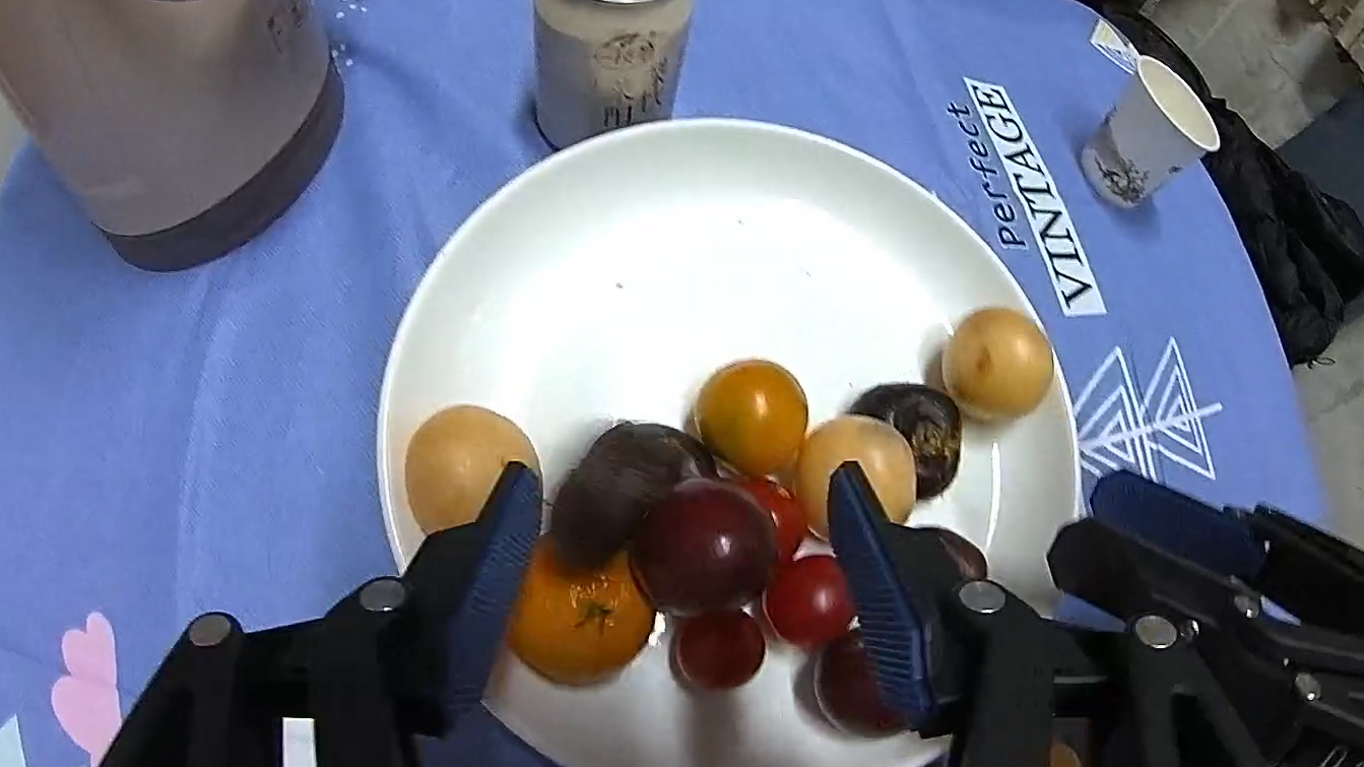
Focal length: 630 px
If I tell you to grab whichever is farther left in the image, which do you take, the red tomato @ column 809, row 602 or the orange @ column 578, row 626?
The orange
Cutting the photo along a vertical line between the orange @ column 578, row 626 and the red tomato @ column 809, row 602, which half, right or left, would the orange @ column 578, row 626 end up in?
Left
